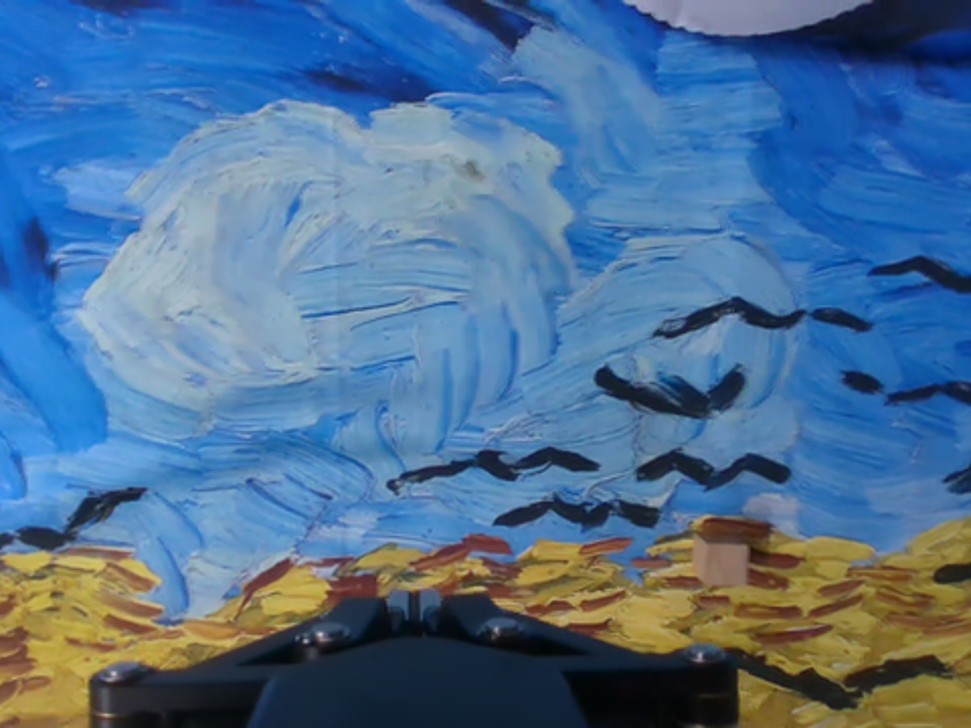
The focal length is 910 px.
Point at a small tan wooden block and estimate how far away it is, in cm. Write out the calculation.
Pixel: (719, 553)
Edge pixels: (694, 560), (747, 560)
Size in the image = 747 - 694 = 53 px
Physical size ≈ 2.3 cm
Depth = focal length × physical size / size in the image = 910 × 2.3 / 53 = 39.5 cm
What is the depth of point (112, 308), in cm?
41.8
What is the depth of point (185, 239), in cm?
41.7
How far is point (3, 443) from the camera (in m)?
0.422
